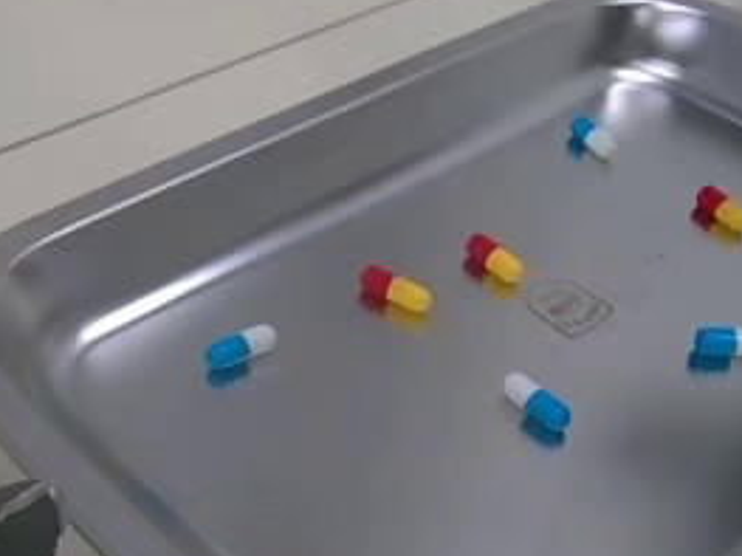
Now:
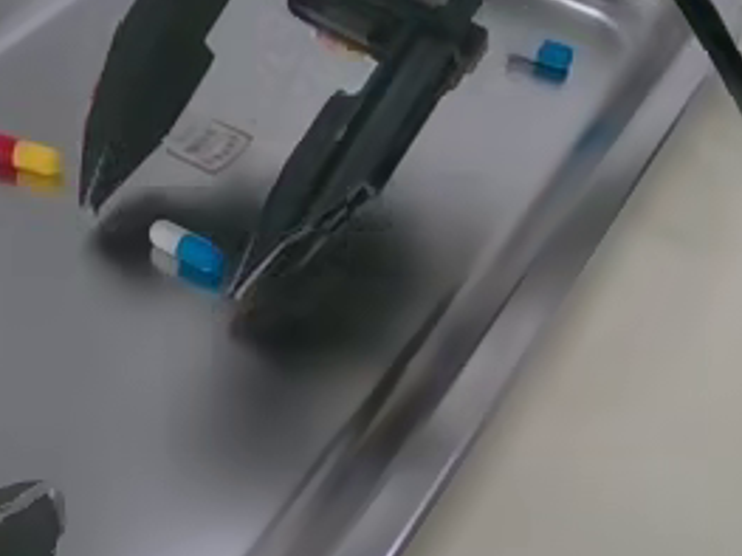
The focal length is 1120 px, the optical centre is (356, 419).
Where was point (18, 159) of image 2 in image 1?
[391, 293]
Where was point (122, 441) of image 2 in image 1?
out of view
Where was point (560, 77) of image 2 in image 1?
out of view
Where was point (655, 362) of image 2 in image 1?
out of view
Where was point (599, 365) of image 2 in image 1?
out of view
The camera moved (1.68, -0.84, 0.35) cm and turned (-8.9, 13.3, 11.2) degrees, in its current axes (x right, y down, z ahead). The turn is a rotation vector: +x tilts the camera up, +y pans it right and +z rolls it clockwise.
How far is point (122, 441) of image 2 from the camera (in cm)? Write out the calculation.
Match in image 1: out of view, so can't triangulate
Depth by eye ≈ 23.9 cm
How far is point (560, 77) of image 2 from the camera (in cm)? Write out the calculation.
Match in image 1: out of view, so can't triangulate
Depth by eye ≈ 33.5 cm
